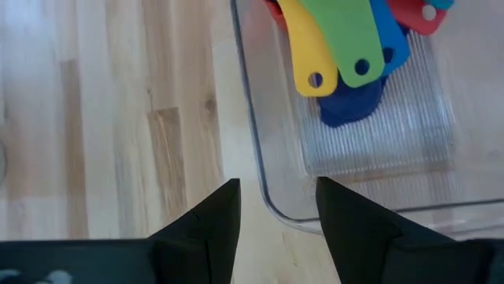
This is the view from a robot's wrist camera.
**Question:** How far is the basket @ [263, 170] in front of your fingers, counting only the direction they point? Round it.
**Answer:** 0.12m or so.

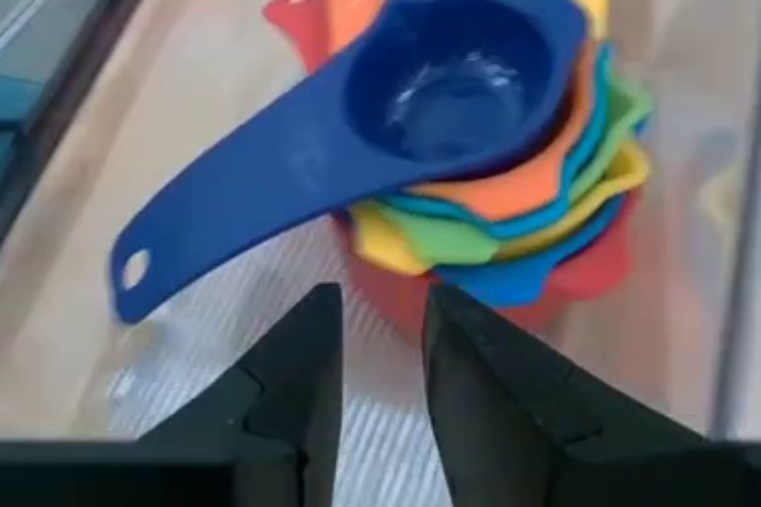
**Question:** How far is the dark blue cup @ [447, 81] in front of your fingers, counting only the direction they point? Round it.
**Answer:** 0.07m or so.

